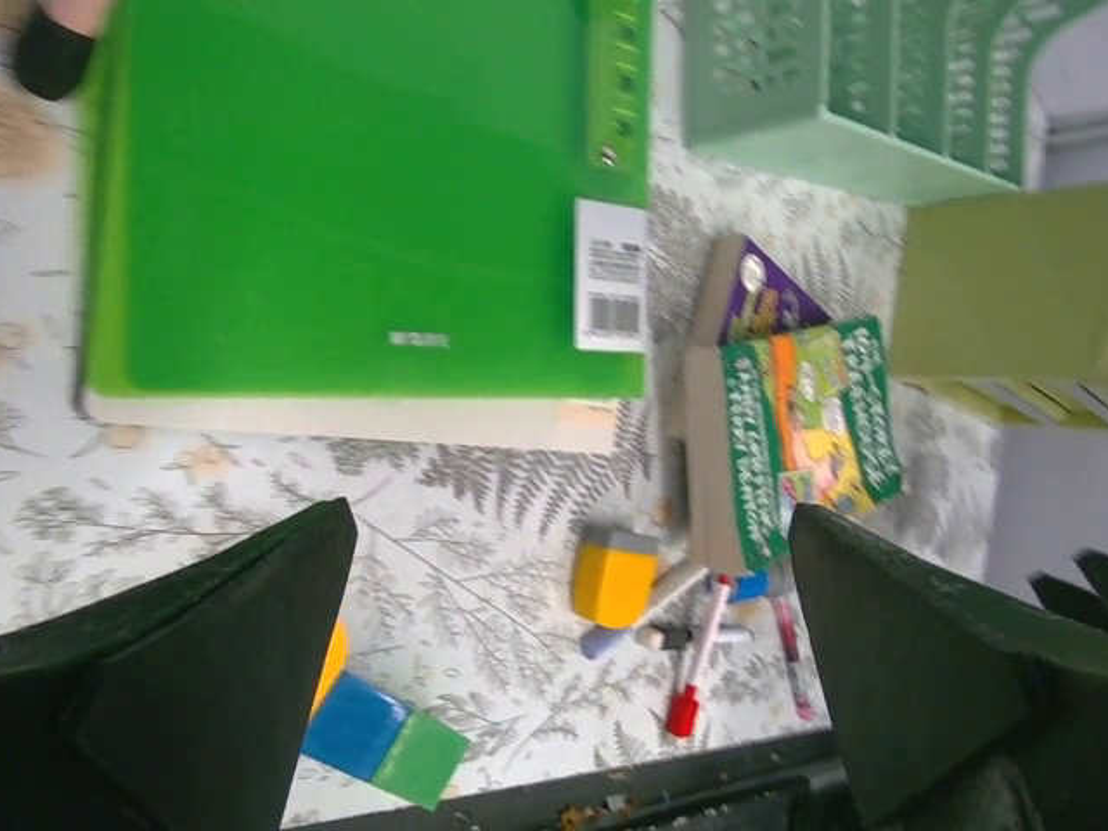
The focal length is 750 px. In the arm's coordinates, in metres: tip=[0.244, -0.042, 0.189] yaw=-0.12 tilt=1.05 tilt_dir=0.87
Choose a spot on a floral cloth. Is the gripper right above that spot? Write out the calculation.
Floral cloth: pixel (21, 506)
Spot straight below the gripper: (242, 451)
Offset right in the image: about -0.068 m
Offset up in the image: about -0.013 m
Image right, in the arm's axes = (cos(yaw), sin(yaw)) = (cos(-0.12), sin(-0.12)) = (0.993, -0.120)
Image up, in the arm's axes = (-sin(yaw), cos(yaw)) = (0.120, 0.993)
Move = offset right * image right + offset up * image up = -0.068 * (0.993, -0.120) + (-0.013) * (0.120, 0.993) = (-0.069, -0.005) m
Target = tip + move = (0.244, -0.042) + (-0.069, -0.005) = (0.175, -0.047) m
Distance to move = sqrt((-0.069)^2 + (-0.005)^2) = 0.069 m
Lined up (within 0.02 m)? 0.069 >= 0.02, so no
